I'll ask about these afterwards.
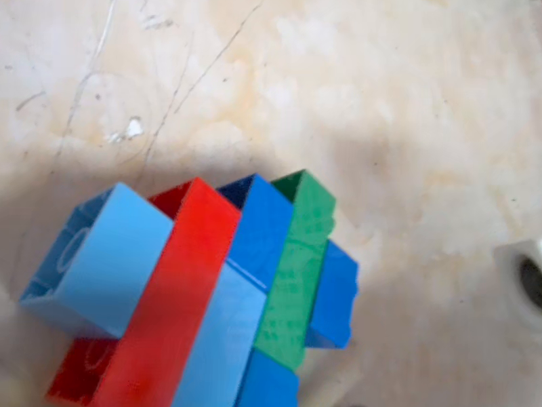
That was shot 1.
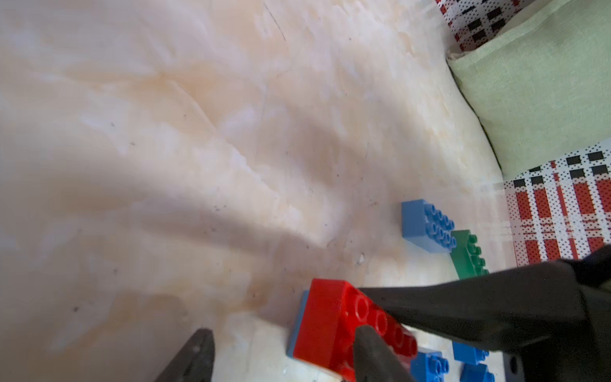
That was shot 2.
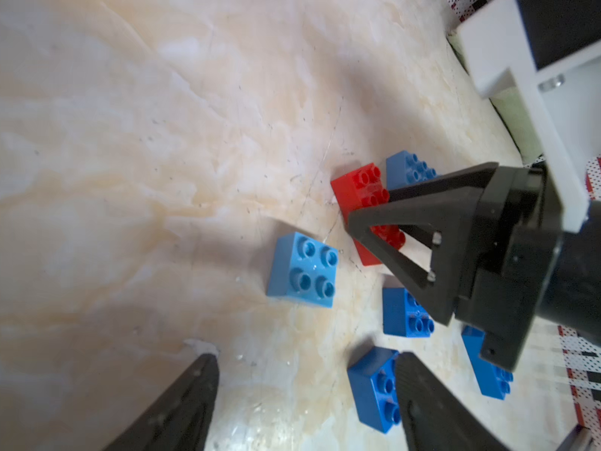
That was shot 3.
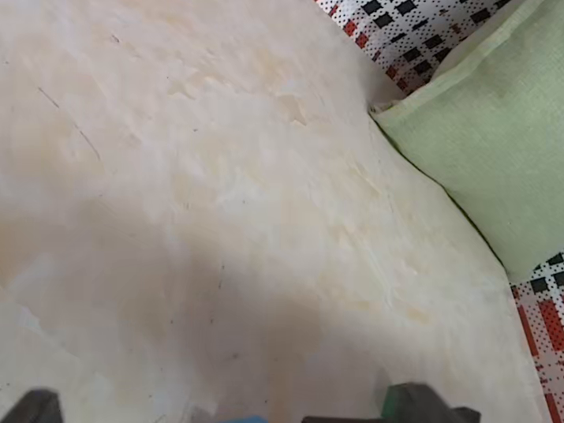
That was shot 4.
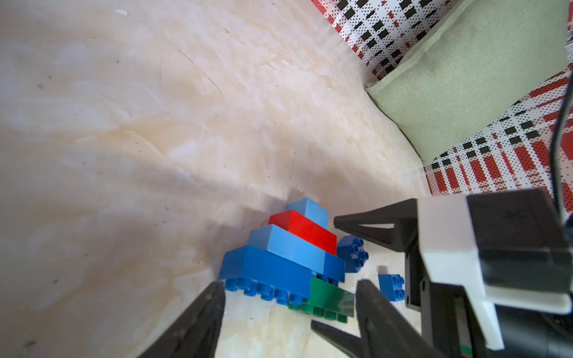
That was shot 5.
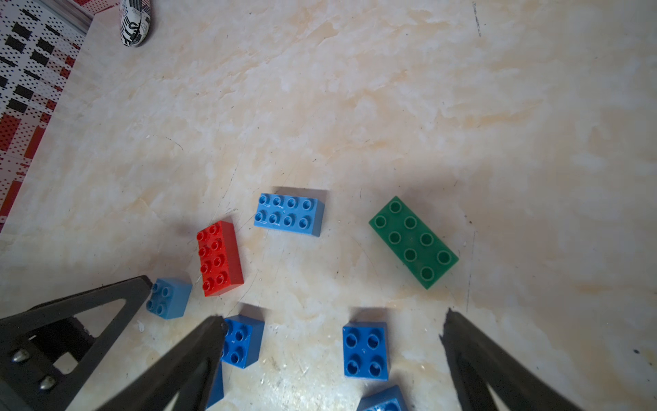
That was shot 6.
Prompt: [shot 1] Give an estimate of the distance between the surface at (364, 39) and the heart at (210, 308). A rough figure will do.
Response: 205 mm

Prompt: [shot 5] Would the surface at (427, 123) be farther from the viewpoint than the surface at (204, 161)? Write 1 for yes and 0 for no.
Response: 1

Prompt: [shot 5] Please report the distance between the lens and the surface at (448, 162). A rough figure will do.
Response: 691 mm

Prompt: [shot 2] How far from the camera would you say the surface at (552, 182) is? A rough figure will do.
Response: 688 mm

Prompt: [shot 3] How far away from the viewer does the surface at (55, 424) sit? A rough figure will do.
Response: 84 mm

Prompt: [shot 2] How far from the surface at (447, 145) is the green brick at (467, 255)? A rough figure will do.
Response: 150 mm

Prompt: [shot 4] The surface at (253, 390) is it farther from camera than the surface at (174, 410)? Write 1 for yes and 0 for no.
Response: 1

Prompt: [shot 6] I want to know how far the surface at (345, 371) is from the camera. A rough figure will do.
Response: 168 mm

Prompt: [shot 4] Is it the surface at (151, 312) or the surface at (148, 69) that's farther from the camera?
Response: the surface at (148, 69)

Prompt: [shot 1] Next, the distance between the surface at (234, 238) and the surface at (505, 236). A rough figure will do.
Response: 289 mm

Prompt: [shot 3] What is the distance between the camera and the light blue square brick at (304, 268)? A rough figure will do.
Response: 132 mm

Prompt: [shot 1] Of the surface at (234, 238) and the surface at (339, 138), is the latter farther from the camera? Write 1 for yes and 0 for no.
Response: 1

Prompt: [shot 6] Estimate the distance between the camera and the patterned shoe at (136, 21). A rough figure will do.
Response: 400 mm

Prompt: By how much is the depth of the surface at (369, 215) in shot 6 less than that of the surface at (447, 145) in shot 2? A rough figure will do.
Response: 179 mm

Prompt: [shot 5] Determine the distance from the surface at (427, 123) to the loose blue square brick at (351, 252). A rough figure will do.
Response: 473 mm

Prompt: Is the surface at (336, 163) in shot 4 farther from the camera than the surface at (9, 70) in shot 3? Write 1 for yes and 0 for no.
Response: 1

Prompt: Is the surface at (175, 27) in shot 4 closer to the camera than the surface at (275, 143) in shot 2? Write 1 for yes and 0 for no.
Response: 0

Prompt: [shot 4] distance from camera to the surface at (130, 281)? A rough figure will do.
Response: 273 mm

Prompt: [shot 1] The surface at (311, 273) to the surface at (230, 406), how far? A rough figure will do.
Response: 51 mm

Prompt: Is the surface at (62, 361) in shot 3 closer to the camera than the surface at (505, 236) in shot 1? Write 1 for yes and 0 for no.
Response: 1

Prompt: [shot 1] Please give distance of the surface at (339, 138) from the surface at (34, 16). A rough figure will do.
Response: 153 mm

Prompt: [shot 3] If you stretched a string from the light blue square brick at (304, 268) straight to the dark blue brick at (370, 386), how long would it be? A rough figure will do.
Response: 79 mm

